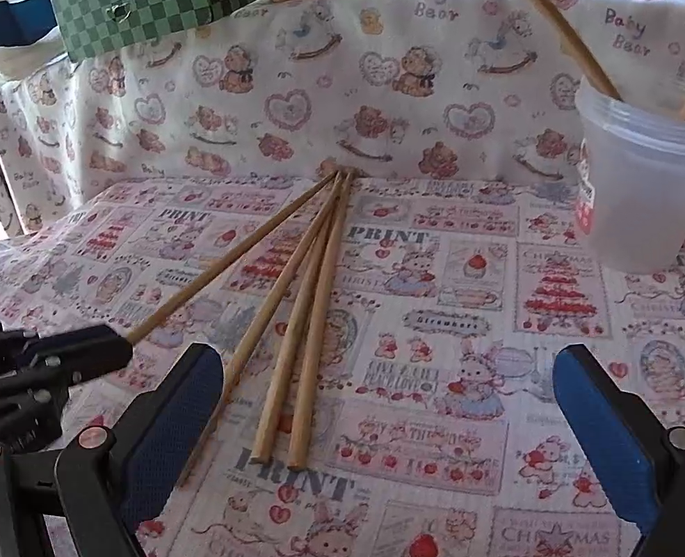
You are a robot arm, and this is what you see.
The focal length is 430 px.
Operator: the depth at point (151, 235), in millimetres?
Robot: 320
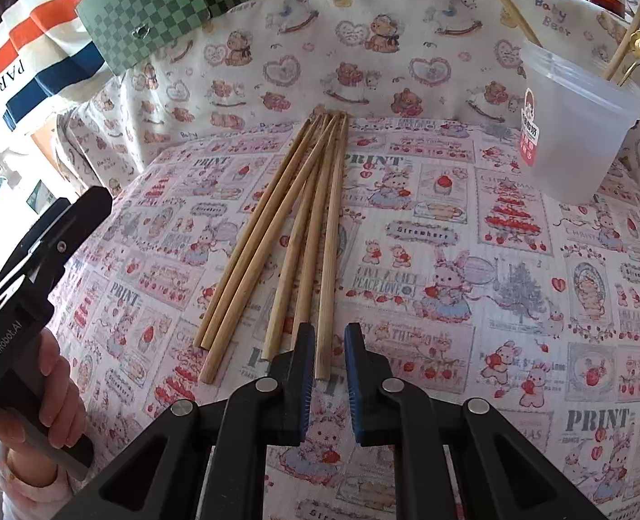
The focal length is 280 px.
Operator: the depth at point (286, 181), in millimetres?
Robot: 209
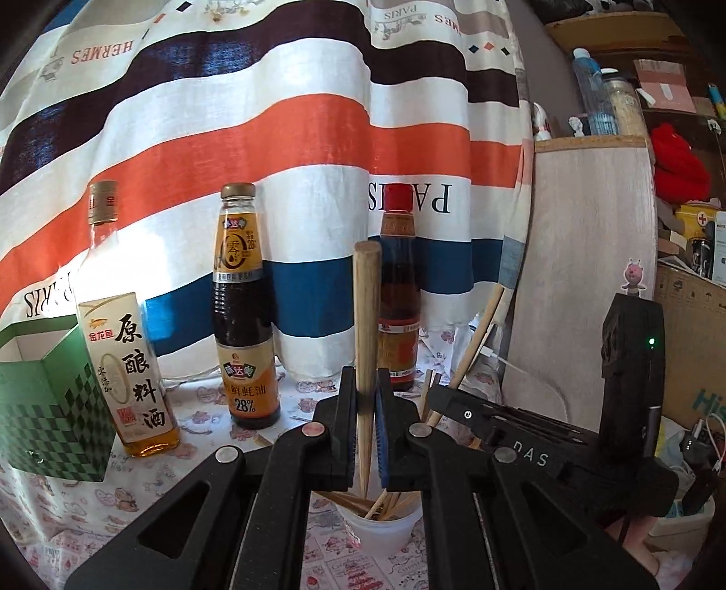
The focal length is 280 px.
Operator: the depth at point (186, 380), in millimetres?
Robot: 266
